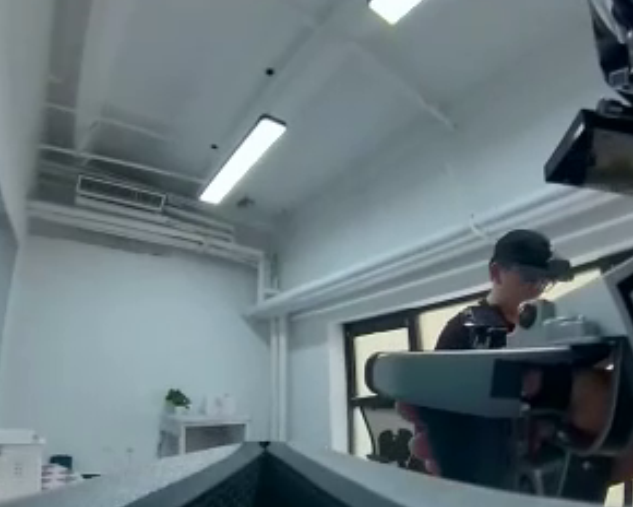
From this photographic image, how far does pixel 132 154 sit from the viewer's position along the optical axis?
322.2cm

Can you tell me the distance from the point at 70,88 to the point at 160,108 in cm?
87.2

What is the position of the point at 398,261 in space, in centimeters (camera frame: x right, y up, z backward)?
(73.8, -6.3, -297.0)

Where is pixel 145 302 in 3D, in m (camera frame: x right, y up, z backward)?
(-1.986, -0.554, -3.468)

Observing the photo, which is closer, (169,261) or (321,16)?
(321,16)

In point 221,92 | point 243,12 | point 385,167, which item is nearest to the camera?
point 243,12

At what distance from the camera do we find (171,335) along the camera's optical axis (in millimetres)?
3545

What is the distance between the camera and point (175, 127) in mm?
3006

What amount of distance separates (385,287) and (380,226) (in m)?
0.625

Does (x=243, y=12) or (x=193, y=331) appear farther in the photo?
(x=193, y=331)

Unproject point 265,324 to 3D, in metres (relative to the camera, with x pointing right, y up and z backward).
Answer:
(-0.707, -0.990, -4.467)

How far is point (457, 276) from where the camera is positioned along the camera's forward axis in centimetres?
290.9

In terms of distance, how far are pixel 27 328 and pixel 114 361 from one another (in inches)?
39.17

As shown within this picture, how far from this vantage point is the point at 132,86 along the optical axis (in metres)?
2.466

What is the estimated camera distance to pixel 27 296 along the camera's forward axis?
8.536ft

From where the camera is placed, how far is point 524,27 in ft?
7.307

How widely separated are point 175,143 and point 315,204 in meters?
1.825

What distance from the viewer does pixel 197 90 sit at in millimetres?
2648

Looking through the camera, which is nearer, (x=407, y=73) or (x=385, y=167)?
(x=407, y=73)

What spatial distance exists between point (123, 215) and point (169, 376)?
1.922 m

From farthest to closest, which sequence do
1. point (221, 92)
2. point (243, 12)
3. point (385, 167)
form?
point (385, 167) > point (221, 92) > point (243, 12)

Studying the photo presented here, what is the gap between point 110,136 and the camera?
2.941 meters

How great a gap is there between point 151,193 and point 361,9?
2.581 metres
